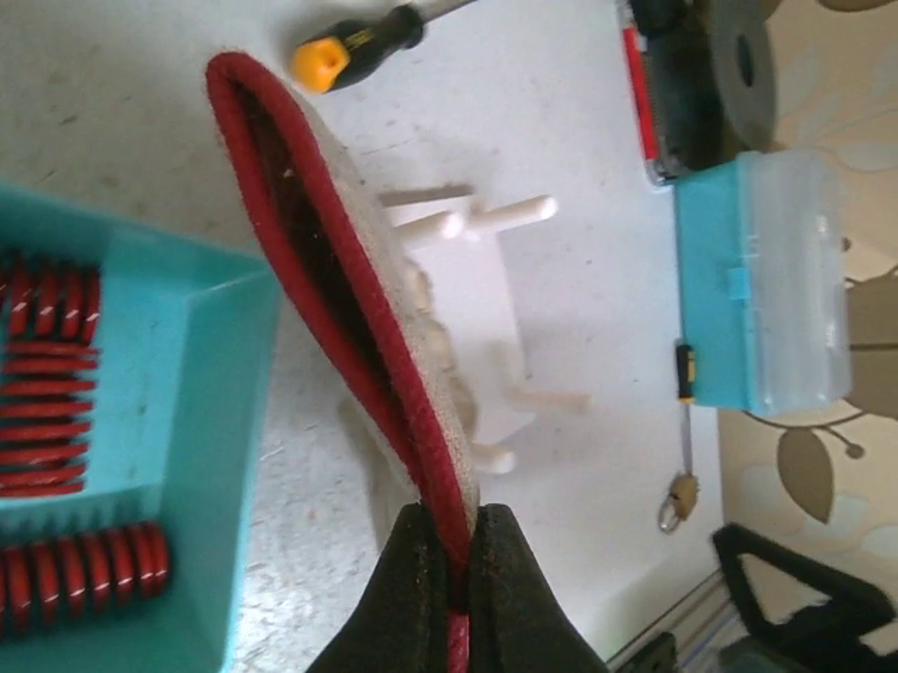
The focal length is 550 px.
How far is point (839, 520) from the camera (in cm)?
62.9
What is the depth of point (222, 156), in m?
0.257
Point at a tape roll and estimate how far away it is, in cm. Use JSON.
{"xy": [740, 42], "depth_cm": 58.9}
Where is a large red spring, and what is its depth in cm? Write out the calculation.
Pixel: (70, 578)
Edges: (74, 536), (89, 611)
Apparent span = sqrt((89 - 74)**2 + (611 - 536)**2) = 76 px
Real span ~ 2.7 cm
Distance from the camera = focal length * real span / apparent span = 550 * 2.7 / 76 = 19.5 cm
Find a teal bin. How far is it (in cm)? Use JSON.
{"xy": [188, 316], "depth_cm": 24.0}
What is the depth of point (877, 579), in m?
0.605
